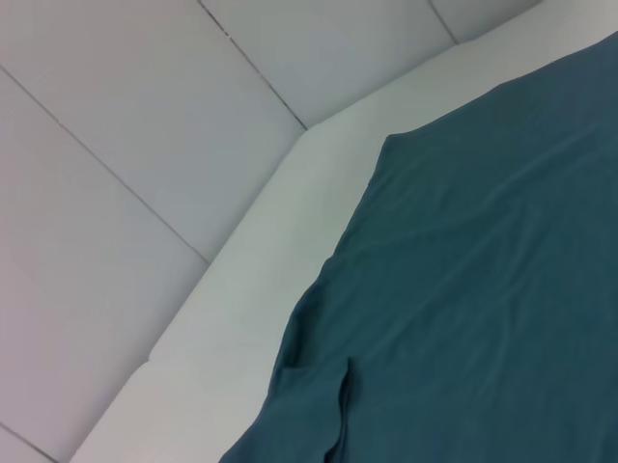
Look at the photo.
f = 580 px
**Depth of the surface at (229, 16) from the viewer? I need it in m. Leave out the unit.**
1.124

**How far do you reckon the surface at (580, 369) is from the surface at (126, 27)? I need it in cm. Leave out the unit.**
94.1

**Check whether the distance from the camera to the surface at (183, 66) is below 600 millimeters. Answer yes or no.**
No

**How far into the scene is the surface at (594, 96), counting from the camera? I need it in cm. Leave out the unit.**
57.3

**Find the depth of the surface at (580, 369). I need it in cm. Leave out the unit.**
35.9

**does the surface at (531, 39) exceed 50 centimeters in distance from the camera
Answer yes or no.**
Yes

